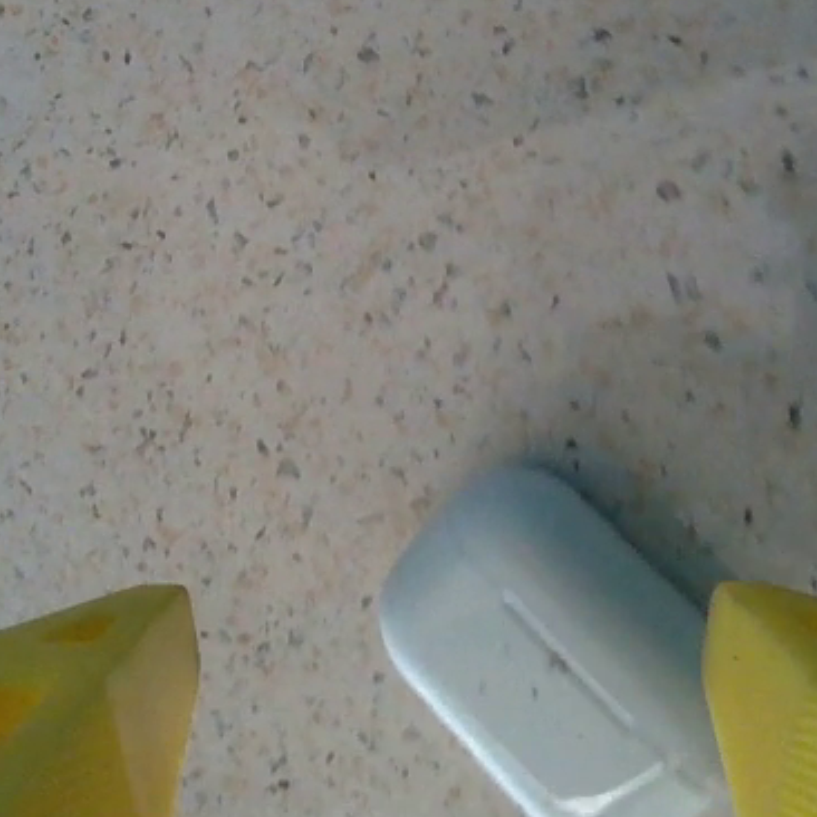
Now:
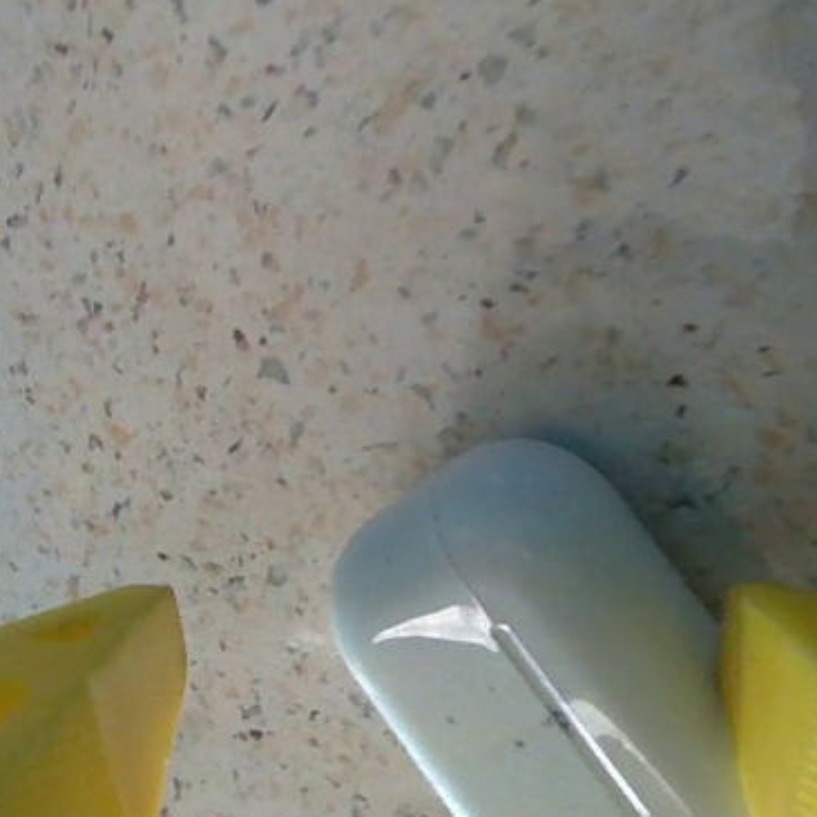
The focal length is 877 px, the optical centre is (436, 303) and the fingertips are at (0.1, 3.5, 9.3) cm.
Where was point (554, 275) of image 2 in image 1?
[487, 378]
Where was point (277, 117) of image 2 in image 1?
[284, 283]
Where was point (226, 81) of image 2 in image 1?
[247, 261]
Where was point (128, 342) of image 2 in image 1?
[176, 459]
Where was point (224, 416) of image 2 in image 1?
[251, 509]
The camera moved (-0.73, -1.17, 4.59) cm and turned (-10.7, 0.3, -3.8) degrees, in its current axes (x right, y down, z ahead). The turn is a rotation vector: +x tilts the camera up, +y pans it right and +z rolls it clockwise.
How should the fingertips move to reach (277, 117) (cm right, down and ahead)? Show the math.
Same point in image 1: (284, 283)
Lens distortion: small
Corrected for the turn = (284, 283) rotated by (10.7, -0.3, 3.8) degrees = (283, 106)
Parallax in y = 106 − 117 = -11 px
Pixels from centre = 106 − 303 = -197 px
Depth = (focal length × move down − pixels from centre × move ahead) / parallax = (877 × (-1.17) − (-197) × 4.59) / (-11) = (-1026.09 − (-904.23)) / (-11) = -121.86 / (-11) = 11.1 cm
Right of the camera = (x − centre x) × depth / focal length = (277 − 436) × 11.1 / 877 = -2.0 cm
Down from the camera = (y − centre y) × depth / focal length = (117 − 303) × 11.1 / 877 = -2.4 cm
From the fingertips = (right, down, depth) − fingertips = (-2.0, -2.4, 11.1) − (0.1, 3.5, 9.3) = (-2.1, -5.9, 1.8) cm
Would the fingertips close on that exact spot? no
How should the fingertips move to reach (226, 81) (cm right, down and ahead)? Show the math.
Same point in image 1: (247, 261)
Lens distortion: small
Corrected for the turn = (247, 261) rotated by (10.7, -0.3, 3.8) degrees = (246, 80)
Parallax in x = 246 − 226 = 20 px
Pixels from centre = 246 − 436 = -190 px
Depth = (focal length × move right − pixels from centre × move ahead) / parallax = (877 × (-0.73) − (-190) × 4.59) / 20 = (-640.21 − (-872.1)) / 20 = 231.89 / 20 = 11.6 cm
Right of the camera = (x − centre x) × depth / focal length = (226 − 436) × 11.6 / 877 = -2.8 cm
Down from the camera = (y − centre y) × depth / focal length = (81 − 303) × 11.6 / 877 = -2.9 cm
From the fingertips = (right, down, depth) − fingertips = (-2.8, -2.9, 11.6) − (0.1, 3.5, 9.3) = (-2.9, -6.4, 2.3) cm
Would the fingertips close on that exact spot? no
